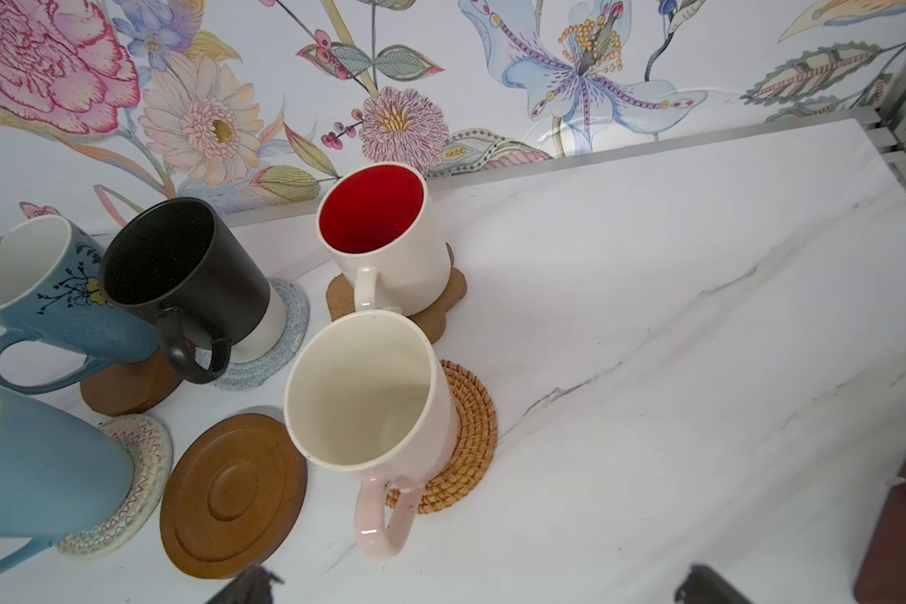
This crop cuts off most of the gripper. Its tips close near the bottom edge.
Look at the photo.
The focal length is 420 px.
1. Is the tan coaster at (336, 298) leftwards compared to the claw? Write 1 for yes and 0 for no.
1
2. So is the grey coaster at (246, 374) closer to the fingertips, or the golden rattan coaster at (448, 487)?
The golden rattan coaster
3. Is the pink cup at (361, 386) inside 10 inches of the manipulator's finger tips? Write 1 for yes and 0 for no.
1
4. how far forward must the claw go to be level with the tan coaster at (336, 298)
(Unit: inches)
11.4 inches
